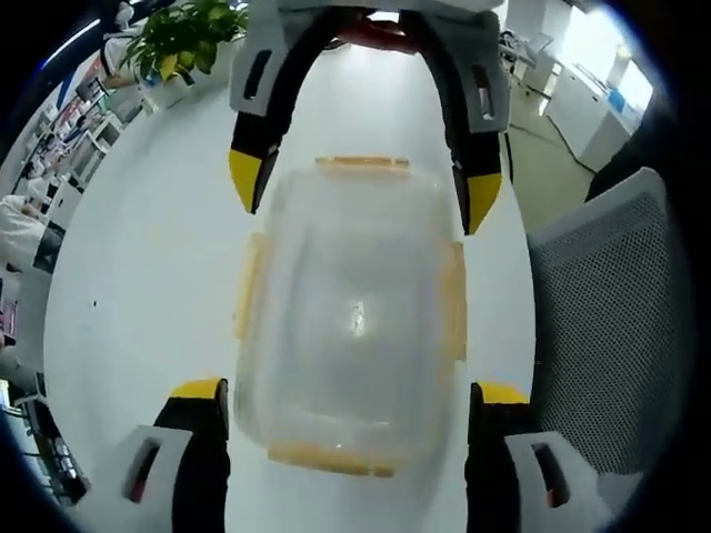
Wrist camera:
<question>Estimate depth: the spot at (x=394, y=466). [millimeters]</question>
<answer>From the lens, the spot at (x=394, y=466) is about 140 millimeters away.</answer>
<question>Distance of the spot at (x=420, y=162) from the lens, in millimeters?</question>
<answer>From the lens, the spot at (x=420, y=162) is about 232 millimeters away.</answer>
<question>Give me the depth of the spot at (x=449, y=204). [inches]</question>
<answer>The z-distance from the camera to the spot at (x=449, y=204) is 8.3 inches.</answer>
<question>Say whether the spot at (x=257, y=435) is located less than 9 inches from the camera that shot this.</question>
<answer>yes</answer>
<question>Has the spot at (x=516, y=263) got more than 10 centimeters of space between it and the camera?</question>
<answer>yes</answer>
